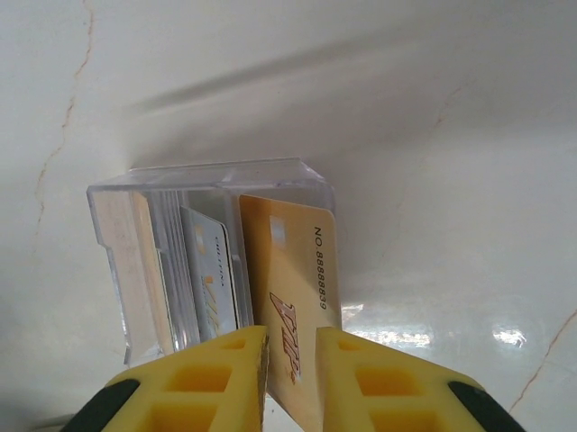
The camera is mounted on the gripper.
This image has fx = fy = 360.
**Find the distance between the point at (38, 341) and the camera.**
approximately 236 mm

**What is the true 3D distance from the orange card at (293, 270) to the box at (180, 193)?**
approximately 64 mm

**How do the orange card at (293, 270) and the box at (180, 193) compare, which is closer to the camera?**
the orange card

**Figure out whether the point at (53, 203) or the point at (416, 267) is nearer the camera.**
the point at (416, 267)

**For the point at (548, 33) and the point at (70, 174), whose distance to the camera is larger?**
the point at (70, 174)

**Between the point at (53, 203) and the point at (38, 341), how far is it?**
approximately 102 mm

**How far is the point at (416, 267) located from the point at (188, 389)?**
approximately 116 mm

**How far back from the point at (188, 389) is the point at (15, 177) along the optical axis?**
approximately 136 mm

